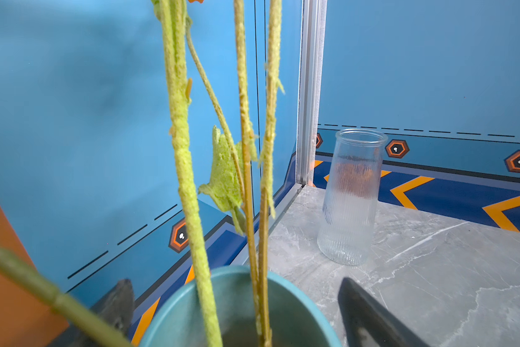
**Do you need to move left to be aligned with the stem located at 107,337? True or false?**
true

